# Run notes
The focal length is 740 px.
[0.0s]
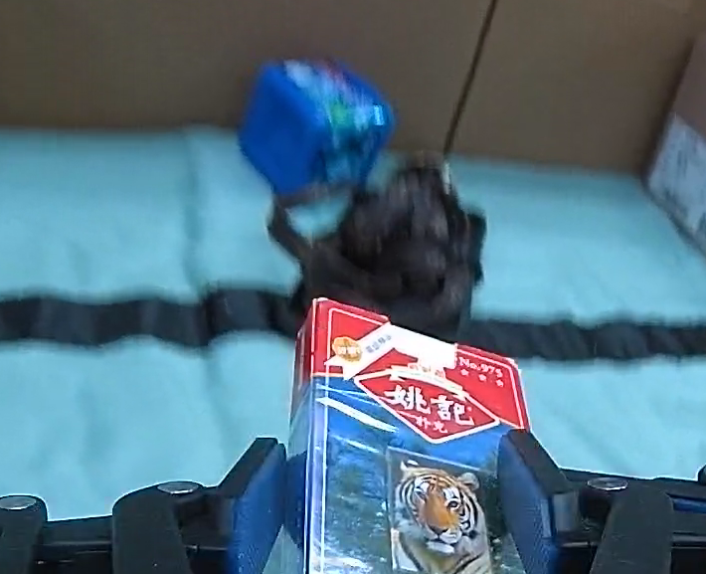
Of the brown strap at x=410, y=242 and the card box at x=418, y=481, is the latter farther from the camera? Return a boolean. False
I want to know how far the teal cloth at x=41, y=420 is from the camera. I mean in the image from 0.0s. 23.0 centimetres
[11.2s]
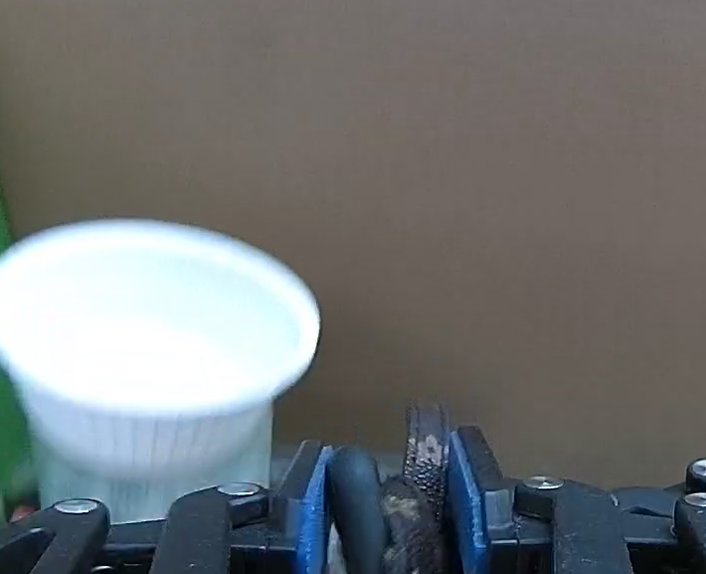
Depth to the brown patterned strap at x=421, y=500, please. 13.5 centimetres
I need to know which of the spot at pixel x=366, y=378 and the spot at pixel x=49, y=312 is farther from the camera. The spot at pixel x=366, y=378
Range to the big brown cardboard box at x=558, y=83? 30.4 centimetres
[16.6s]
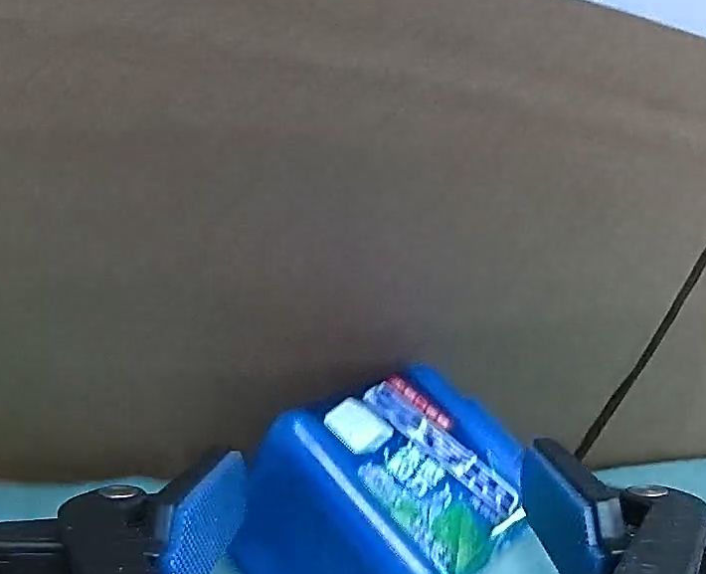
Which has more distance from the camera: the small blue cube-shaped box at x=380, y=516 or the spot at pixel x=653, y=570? The small blue cube-shaped box at x=380, y=516
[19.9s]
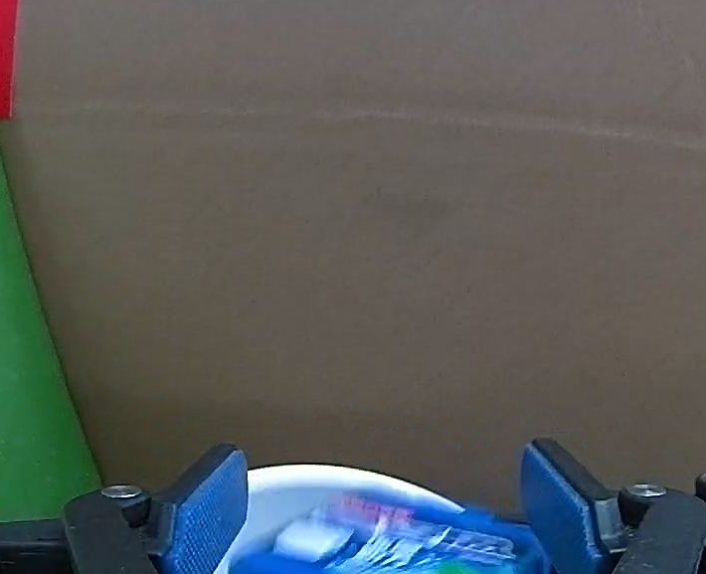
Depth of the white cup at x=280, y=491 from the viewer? 21.8 centimetres
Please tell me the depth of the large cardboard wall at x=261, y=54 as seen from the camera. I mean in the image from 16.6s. 13.4 centimetres
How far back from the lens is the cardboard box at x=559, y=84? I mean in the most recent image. 23.6 centimetres
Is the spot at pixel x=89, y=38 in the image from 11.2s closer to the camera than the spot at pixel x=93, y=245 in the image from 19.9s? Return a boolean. False
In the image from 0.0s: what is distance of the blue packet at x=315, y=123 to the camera 35.0 centimetres
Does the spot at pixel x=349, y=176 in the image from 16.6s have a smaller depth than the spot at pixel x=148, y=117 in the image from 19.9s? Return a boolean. True
